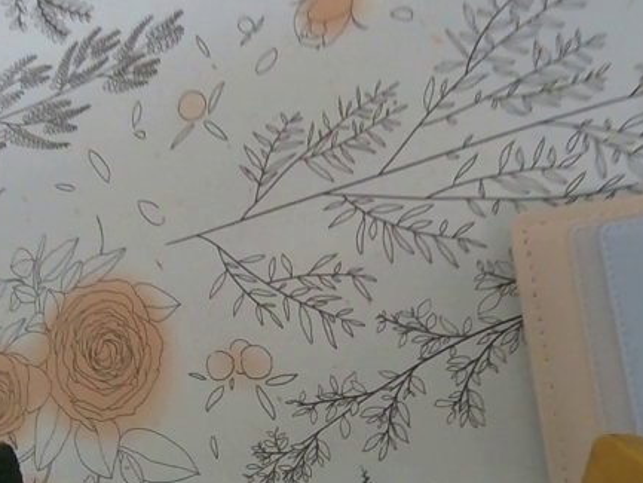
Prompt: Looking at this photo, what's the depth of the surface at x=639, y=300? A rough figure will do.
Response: 14 centimeters.

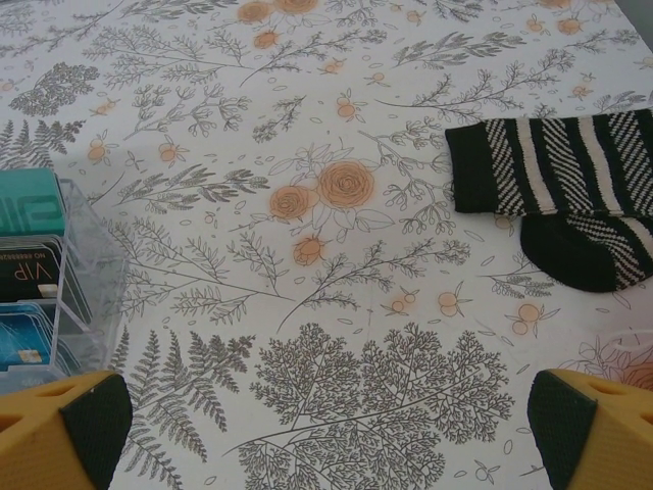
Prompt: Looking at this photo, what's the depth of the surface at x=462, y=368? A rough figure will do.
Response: 23 centimeters.

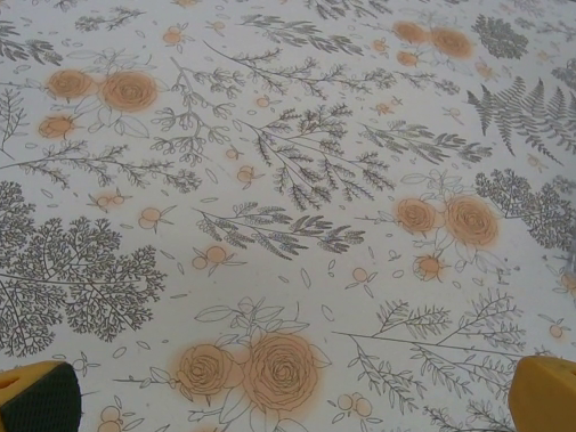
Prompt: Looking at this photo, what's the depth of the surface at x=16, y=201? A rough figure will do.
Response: 27 centimeters.

